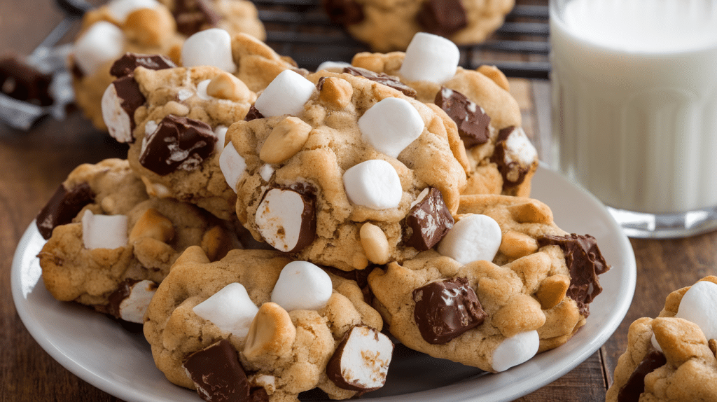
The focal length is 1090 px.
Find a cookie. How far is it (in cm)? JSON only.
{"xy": [265, 329], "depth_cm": 30.2}
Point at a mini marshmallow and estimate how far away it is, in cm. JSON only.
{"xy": [472, 239], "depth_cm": 32.6}
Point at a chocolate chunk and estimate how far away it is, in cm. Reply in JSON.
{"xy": [580, 267], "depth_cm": 32.9}
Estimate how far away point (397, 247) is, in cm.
32.3
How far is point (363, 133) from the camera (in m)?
0.33
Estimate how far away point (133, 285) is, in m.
0.35
